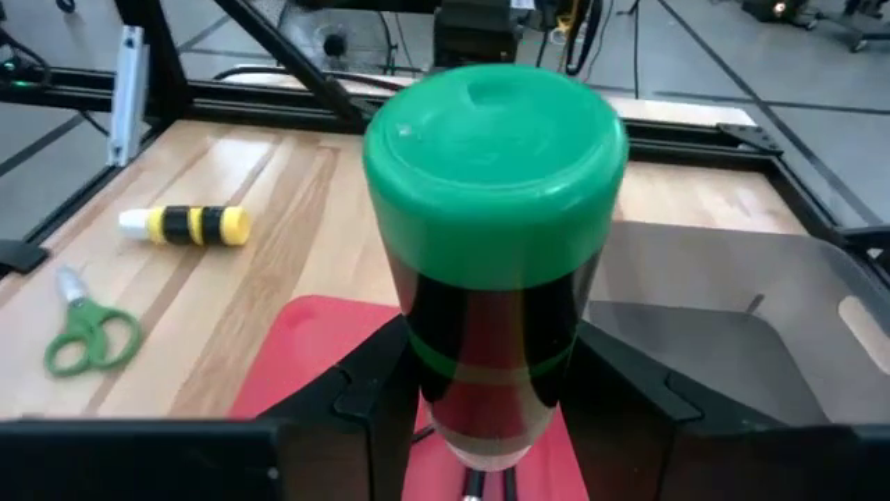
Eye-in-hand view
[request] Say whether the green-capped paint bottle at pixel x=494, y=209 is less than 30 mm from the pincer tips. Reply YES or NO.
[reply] NO
